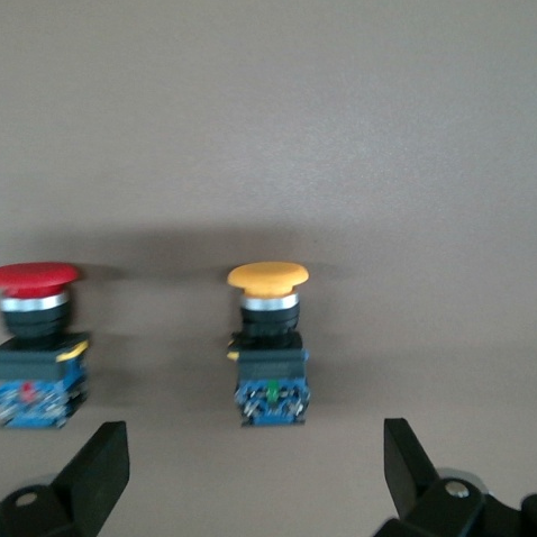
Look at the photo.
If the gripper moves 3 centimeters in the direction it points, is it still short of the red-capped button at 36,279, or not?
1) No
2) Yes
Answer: 2)
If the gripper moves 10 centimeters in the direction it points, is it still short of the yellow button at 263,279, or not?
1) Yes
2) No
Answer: 2)
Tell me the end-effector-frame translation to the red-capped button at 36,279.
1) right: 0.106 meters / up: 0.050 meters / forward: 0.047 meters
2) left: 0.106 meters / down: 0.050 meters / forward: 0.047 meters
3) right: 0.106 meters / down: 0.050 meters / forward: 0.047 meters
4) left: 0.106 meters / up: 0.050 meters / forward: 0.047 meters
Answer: 4)
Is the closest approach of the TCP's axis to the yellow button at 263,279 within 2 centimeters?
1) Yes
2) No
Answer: 2)
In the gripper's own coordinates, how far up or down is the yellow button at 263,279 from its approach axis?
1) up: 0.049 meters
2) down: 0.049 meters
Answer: 1)
